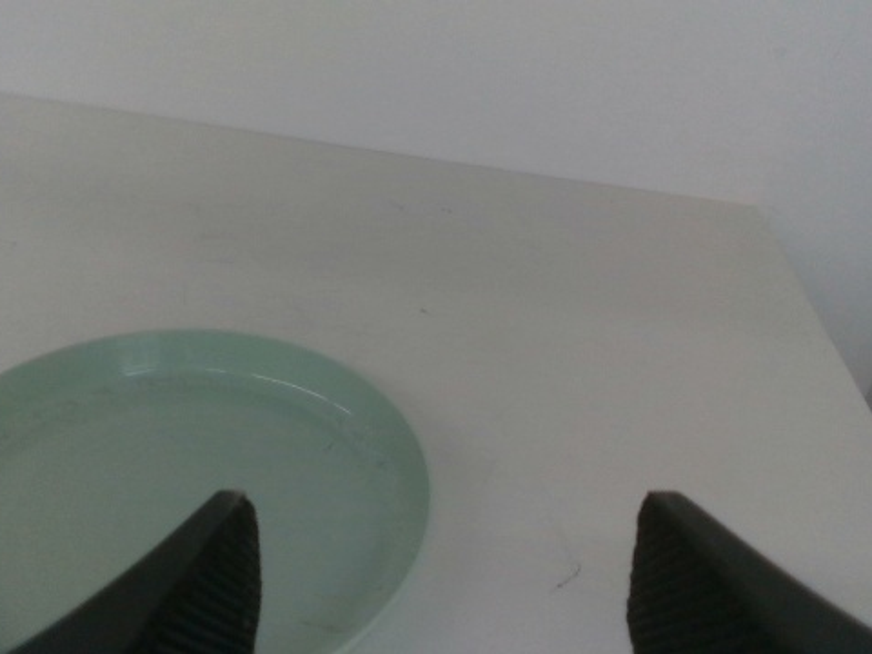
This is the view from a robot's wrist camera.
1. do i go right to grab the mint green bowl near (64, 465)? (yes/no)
No
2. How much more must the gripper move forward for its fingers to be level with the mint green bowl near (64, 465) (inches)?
7.1 inches
